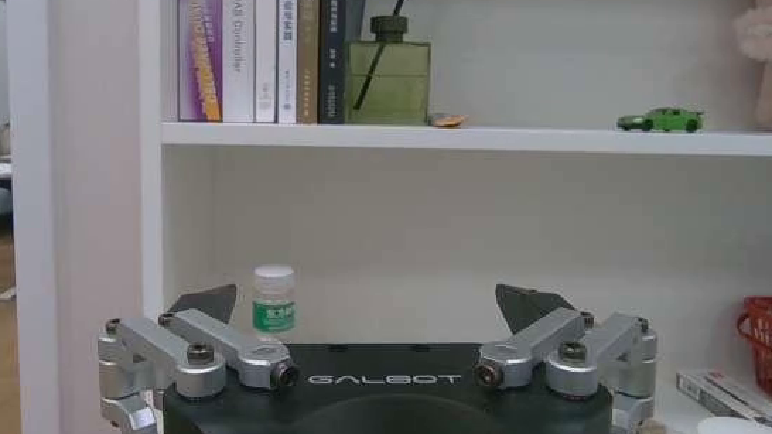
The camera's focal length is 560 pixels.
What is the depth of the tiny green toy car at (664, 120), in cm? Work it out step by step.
Physical span ≈ 8.1 cm
Opposite edges: (618, 119), (703, 121)
Span in the image = √((703 − 618)² + (121 − 119)²) = 85 px
Distance from the camera = focal length × physical span ÷ span in the image = 560 × 8.1 ÷ 85 = 53.4 cm
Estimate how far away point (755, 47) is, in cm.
63.9
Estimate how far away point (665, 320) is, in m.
0.77
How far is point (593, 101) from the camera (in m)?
0.74
